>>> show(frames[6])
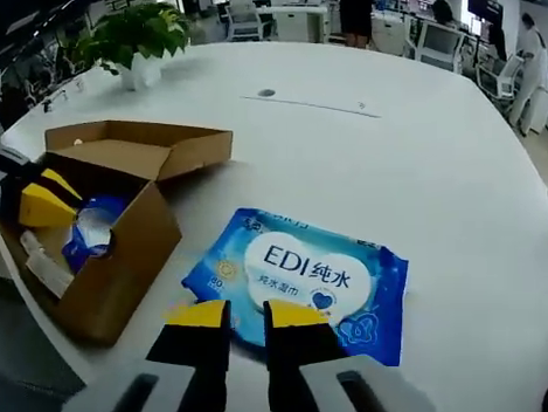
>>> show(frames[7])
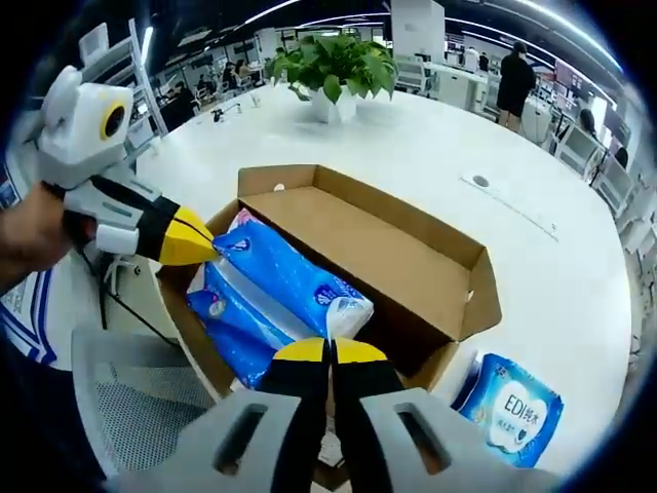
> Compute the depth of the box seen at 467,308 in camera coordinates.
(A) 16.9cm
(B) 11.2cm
(A)
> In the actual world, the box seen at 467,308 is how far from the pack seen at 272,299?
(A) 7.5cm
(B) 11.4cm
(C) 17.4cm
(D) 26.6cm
(C)
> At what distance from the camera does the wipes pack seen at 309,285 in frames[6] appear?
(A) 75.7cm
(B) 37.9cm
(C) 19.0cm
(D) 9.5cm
(C)
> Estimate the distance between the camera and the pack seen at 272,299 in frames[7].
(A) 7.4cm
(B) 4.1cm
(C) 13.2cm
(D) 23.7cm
(C)
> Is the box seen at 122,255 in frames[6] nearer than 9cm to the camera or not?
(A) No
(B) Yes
(A)
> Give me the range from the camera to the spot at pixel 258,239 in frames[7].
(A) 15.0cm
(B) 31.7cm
(A)
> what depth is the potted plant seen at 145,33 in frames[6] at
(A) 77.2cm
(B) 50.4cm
(B)
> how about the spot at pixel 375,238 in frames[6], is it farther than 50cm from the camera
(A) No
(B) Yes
(A)
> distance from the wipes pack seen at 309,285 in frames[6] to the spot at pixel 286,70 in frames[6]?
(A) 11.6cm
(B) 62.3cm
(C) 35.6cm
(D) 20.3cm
(B)
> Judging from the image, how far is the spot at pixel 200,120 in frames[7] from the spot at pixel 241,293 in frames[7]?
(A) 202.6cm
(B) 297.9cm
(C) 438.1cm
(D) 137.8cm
(D)
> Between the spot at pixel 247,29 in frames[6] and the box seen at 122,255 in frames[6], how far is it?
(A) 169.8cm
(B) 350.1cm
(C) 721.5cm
(B)
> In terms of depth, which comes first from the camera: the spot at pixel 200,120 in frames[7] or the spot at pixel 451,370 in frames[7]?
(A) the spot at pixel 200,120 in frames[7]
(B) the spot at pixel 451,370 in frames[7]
(B)
